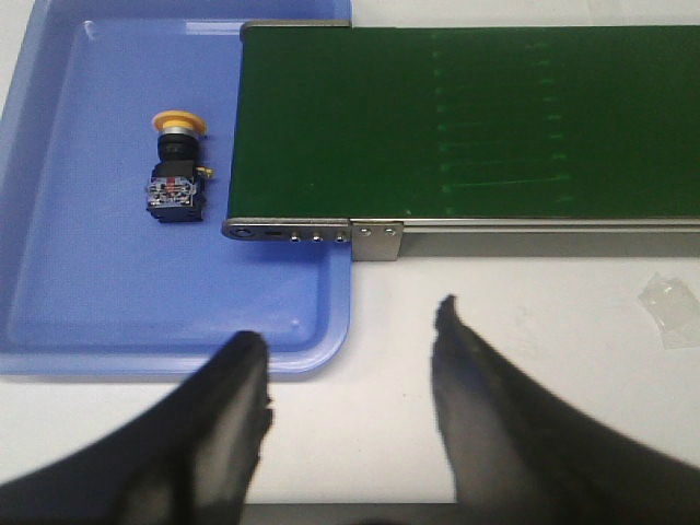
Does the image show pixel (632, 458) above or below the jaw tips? below
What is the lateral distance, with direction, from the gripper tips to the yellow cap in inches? left by 5.1 inches
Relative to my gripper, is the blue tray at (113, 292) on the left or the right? left
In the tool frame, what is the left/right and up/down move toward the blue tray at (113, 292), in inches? left by 6.5 inches, down by 3.8 inches
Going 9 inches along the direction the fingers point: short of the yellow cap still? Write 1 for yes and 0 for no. 1
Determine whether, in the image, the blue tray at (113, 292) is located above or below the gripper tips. above
